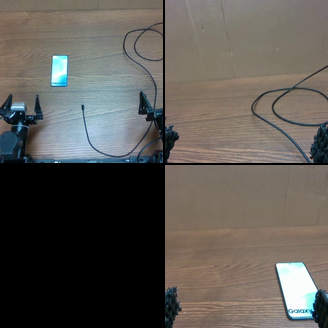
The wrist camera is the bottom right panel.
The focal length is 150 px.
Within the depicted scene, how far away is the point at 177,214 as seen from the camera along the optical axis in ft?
1.912

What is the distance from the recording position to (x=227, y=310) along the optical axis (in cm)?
27.8

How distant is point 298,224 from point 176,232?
1.652 ft

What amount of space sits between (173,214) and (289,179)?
0.462 m

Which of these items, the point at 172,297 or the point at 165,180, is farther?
the point at 165,180

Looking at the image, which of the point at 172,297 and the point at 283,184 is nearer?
the point at 172,297

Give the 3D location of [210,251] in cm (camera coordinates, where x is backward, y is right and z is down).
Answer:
(-45.8, -11.0, 1.6)

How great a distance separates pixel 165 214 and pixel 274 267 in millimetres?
475

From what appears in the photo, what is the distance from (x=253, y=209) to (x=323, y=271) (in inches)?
13.53

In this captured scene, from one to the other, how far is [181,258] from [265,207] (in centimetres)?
36.0

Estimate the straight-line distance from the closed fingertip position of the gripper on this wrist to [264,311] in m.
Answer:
0.201

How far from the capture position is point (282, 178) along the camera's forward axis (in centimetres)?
53.2

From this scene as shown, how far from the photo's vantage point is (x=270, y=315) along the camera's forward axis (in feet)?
0.873

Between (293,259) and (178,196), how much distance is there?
467mm

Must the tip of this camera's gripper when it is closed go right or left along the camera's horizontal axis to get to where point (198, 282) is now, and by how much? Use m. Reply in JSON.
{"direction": "left", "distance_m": 0.113}

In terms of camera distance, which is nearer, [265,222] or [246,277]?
[246,277]

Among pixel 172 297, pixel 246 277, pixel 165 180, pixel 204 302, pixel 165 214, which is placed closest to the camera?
pixel 172 297

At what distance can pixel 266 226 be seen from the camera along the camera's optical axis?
616 mm

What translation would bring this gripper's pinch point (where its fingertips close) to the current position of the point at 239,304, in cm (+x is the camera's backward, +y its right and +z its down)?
(-19.3, -1.3, 8.0)

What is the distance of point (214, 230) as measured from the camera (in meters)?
0.598

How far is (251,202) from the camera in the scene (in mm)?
569

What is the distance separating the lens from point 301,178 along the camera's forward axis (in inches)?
21.02

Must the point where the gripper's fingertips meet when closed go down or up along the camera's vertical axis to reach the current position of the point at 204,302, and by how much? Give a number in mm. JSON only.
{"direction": "down", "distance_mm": 79}

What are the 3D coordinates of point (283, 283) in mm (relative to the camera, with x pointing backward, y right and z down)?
(-320, 80, 79)

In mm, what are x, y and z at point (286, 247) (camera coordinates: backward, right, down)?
(-463, 126, 4)

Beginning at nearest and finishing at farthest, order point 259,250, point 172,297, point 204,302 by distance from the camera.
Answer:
1. point 172,297
2. point 204,302
3. point 259,250

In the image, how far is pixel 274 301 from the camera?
0.292m
